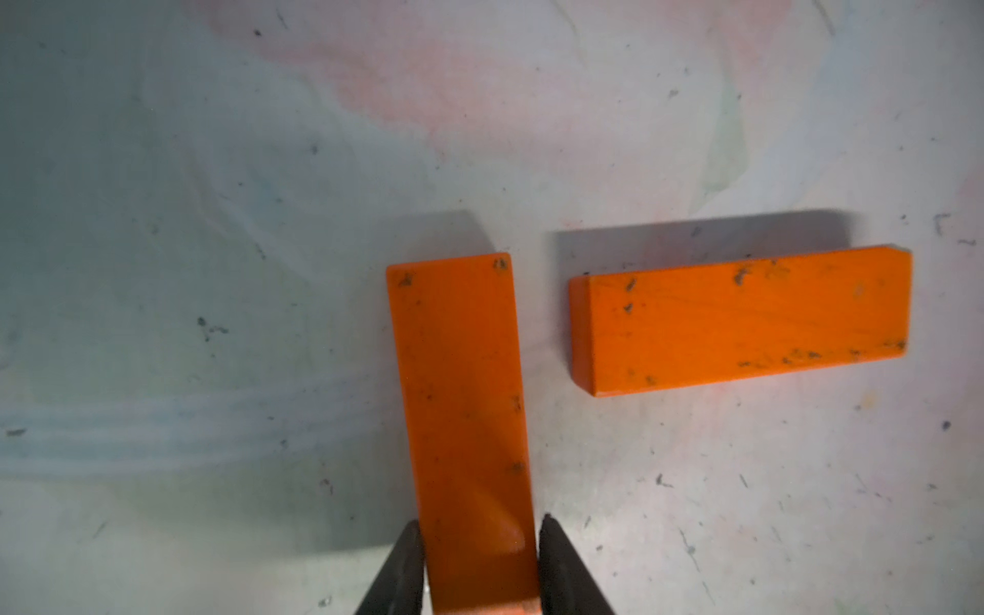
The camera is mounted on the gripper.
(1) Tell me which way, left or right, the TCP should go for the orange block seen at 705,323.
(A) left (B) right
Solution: B
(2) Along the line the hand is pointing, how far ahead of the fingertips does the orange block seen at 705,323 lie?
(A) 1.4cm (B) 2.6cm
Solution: A
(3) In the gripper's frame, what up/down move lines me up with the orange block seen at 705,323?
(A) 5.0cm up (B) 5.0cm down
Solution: A
